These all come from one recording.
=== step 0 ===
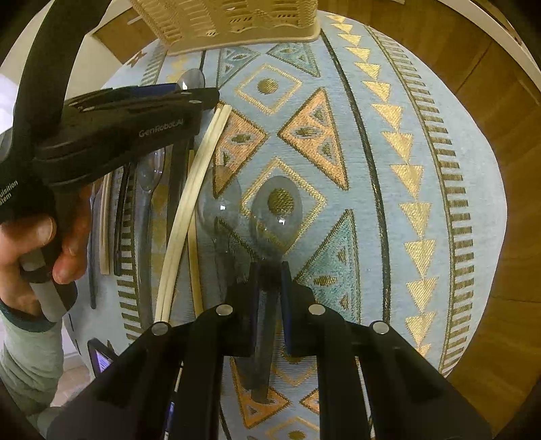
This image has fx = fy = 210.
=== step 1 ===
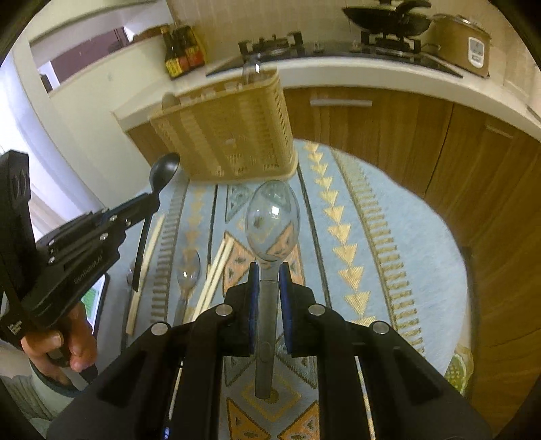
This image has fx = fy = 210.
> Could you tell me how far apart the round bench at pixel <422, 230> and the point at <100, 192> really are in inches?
31.6 in.
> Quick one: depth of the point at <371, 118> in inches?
16.3 in.
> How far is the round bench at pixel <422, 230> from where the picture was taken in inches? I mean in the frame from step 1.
8.0 in.
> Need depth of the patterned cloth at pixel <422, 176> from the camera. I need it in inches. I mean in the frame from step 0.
4.8 in.
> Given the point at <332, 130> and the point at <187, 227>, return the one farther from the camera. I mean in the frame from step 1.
The point at <332, 130>.
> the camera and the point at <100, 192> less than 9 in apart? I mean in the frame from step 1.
No.
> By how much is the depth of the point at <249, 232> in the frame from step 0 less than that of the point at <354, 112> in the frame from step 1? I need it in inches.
11.0 in.
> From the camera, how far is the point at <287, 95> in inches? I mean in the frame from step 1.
16.3 in.
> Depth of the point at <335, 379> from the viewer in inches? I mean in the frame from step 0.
1.8 in.
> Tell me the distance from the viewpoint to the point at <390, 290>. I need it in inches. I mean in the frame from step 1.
7.1 in.
